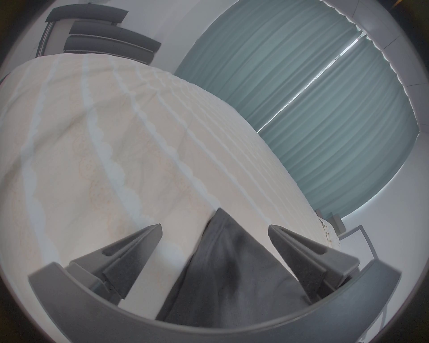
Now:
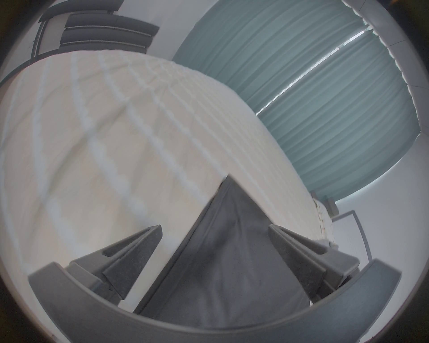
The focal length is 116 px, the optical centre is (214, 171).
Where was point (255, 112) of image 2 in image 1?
[255, 129]
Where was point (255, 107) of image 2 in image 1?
[256, 125]
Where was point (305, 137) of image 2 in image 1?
[308, 154]
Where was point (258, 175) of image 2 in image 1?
[269, 206]
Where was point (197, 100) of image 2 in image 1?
[193, 112]
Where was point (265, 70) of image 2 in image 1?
[265, 87]
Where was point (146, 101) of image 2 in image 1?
[119, 109]
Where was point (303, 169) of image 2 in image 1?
[307, 187]
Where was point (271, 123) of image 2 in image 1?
[273, 141]
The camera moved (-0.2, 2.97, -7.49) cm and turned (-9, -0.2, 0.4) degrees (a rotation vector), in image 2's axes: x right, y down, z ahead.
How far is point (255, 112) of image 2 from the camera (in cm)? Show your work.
In image 1: (255, 129)
Lens distortion: too large to triangulate
Estimated depth: about 126.6 cm
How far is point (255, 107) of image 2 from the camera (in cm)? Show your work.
In image 1: (256, 125)
Lens distortion: too large to triangulate
Estimated depth: about 123.9 cm
